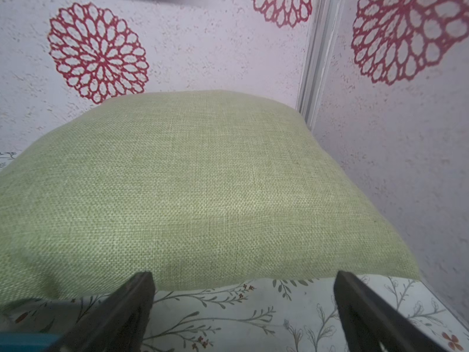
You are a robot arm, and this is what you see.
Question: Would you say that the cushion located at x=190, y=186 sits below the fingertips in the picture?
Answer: No.

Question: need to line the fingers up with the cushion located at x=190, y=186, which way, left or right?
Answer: Should be left.

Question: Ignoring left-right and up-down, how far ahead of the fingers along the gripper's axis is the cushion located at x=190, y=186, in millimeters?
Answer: 74 millimeters more.

